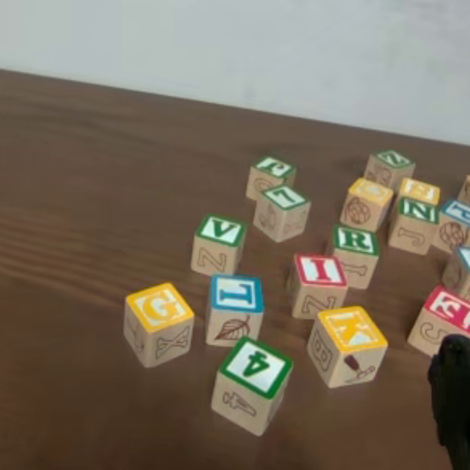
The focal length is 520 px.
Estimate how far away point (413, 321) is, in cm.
34.0
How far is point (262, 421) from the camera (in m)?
0.26
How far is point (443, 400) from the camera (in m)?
0.09
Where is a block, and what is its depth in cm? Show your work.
Location: (254, 374)
Endpoints: (231, 421), (271, 348)
Size in pixels = √((271 - 231)² + (421 - 348)²) = 83 px
True size ≈ 4.2 cm
Distance = focal length · true size / size in pixels = 520 · 4.2 / 83 = 26.3 cm
